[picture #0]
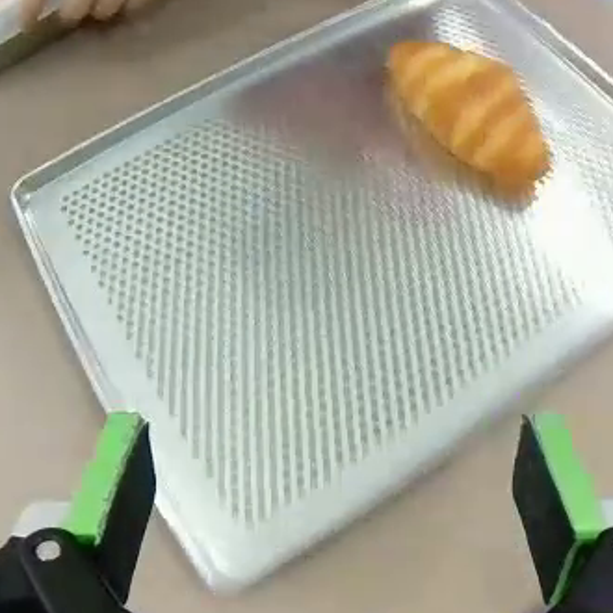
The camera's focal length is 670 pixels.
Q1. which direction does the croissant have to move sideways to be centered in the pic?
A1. left

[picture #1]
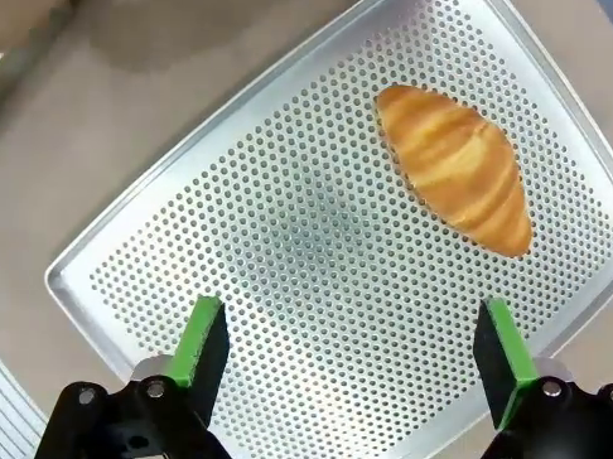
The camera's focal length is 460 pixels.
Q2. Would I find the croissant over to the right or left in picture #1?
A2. right

